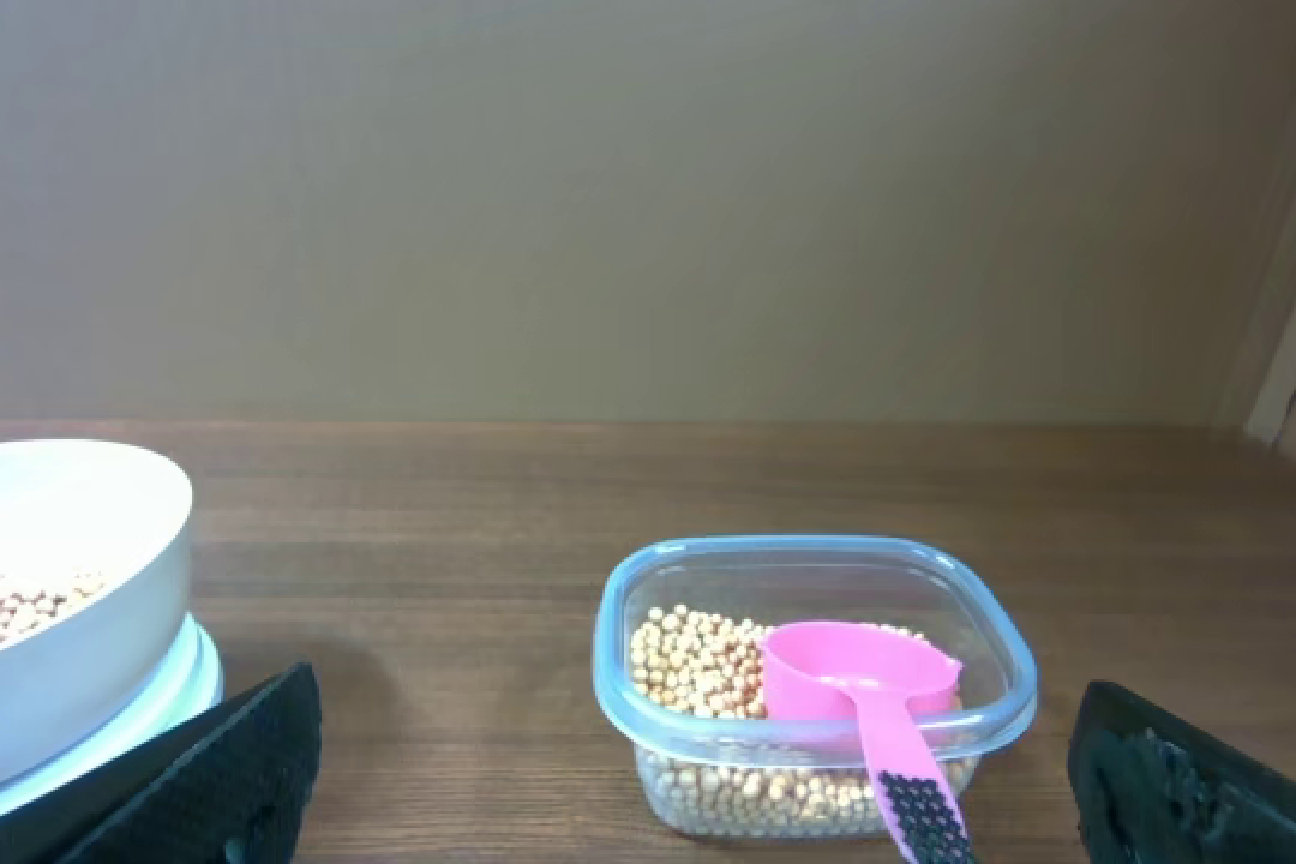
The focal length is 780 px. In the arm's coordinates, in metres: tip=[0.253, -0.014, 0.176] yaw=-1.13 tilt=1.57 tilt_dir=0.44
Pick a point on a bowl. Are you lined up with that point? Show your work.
Bowl: at (58, 507)
Going straight down, the gripper lands: below the picture
Offset right in the picture ≈ -0.277 m
Offset up in the picture ≈ 0.221 m
Picture right, in the arm's axes = (cos(yaw), sin(yaw)) = (cos(-1.13), sin(-1.13)) = (0.427, -0.904)
Picture up, in the arm's axes = (-sin(yaw), cos(yaw)) = (0.904, 0.427)
Move = offset right × picture right + offset up × picture up = -0.277 × (0.427, -0.904) + 0.221 × (0.904, 0.427) = (0.082, 0.345) m
New position = tip + move = (0.253, -0.014) + (0.082, 0.345) = (0.335, 0.331) m
Length of the move = √(0.082² + 0.345²) = 0.355 m
Lined up (within 0.02 m)? 0.355 ≥ 0.02, so no
